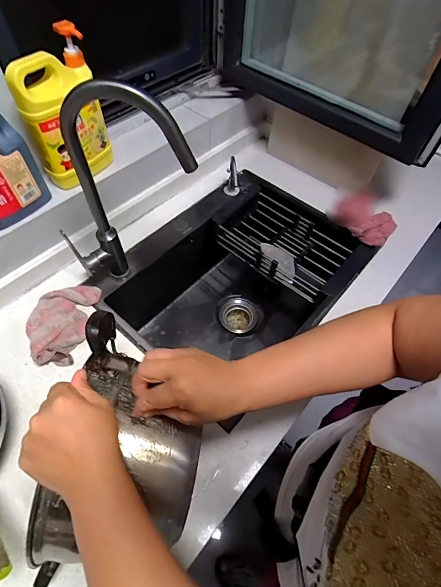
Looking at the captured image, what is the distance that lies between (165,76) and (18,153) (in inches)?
18.13

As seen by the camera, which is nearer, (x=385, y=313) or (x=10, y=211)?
(x=385, y=313)

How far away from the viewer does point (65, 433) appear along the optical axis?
29.3 cm

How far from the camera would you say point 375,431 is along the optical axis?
26.9 centimetres

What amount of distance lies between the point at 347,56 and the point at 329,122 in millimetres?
383

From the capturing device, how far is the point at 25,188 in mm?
610

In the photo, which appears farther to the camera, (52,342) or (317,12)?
(317,12)

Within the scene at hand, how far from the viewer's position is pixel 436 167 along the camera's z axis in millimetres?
930

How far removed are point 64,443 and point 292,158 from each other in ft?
2.89

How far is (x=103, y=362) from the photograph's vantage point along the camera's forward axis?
433 millimetres

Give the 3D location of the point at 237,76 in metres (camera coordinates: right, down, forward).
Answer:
(0.042, -0.524, 0.806)

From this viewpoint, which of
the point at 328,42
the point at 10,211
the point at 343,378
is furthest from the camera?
the point at 328,42

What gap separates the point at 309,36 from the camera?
844mm

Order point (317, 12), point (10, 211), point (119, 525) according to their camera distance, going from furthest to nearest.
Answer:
1. point (317, 12)
2. point (10, 211)
3. point (119, 525)

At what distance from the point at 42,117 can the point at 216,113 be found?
43.1 centimetres

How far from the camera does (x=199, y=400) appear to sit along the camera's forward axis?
0.32 meters

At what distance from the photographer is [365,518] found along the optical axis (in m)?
0.24

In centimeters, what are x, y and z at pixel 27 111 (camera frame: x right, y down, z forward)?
(-32.4, -30.5, 56.2)

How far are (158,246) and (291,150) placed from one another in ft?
1.48

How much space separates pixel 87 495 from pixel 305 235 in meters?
0.78

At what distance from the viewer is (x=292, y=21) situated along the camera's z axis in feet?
2.59

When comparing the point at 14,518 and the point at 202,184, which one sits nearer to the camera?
the point at 14,518

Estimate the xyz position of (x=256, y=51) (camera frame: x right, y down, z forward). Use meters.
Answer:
(0.098, -0.664, 0.918)
